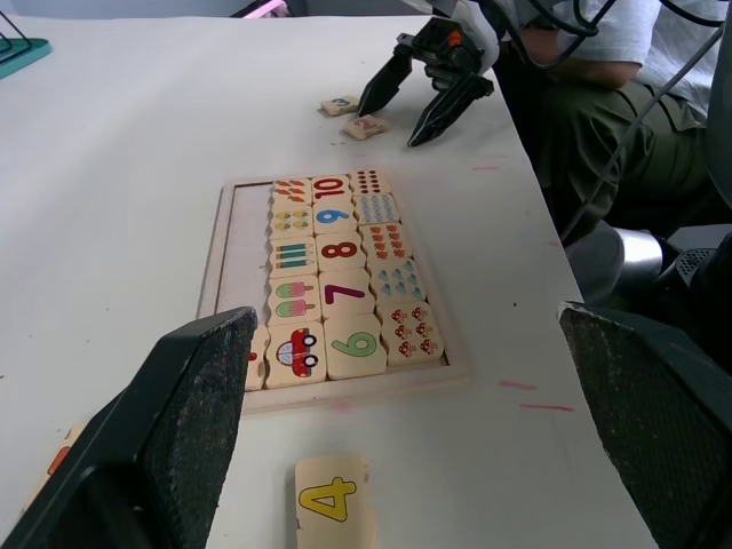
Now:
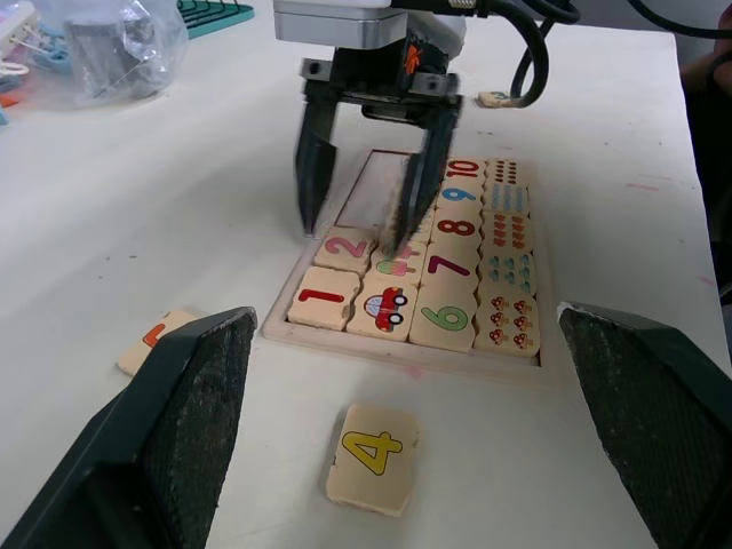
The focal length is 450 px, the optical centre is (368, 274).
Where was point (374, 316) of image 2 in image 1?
[289, 364]
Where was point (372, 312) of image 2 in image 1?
[286, 361]
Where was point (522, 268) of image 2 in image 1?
[408, 275]
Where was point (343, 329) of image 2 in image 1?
[263, 387]
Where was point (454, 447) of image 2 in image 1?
[400, 467]
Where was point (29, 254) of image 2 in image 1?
out of view
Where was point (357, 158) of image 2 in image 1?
[223, 199]
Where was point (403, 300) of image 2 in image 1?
[311, 339]
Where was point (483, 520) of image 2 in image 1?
[443, 525]
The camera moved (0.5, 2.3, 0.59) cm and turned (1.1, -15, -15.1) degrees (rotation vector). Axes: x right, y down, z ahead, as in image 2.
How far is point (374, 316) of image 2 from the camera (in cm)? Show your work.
In image 1: (289, 364)
Lens distortion: small
Corrected for the turn = (289, 364) rotated by (-1.1, 15, 15.1) degrees = (385, 363)
Shift in y = 363 - 316 = 47 px
Pixels from centre = 363 - 274 = 89 px
Depth = (focal length * move down - pixels from centre * move ahead) / shift = (450 * 2.3 - 89 * 0.59) / 47 = (1035 - 52.51) / 47 = 982.49 / 47 = 20.9 cm
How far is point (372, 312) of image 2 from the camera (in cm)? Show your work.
In image 1: (286, 361)
Lens distortion: small
Corrected for the turn = (286, 361) rotated by (-1.1, 15, 15.1) degrees = (383, 360)
Shift in y = 360 - 312 = 48 px
Pixels from centre = 360 - 274 = 86 px
Depth = (focal length * move down - pixels from centre * move ahead) / shift = (450 * 2.3 - 86 * 0.59) / 48 = (1035 - 50.74) / 48 = 984.26 / 48 = 20.5 cm
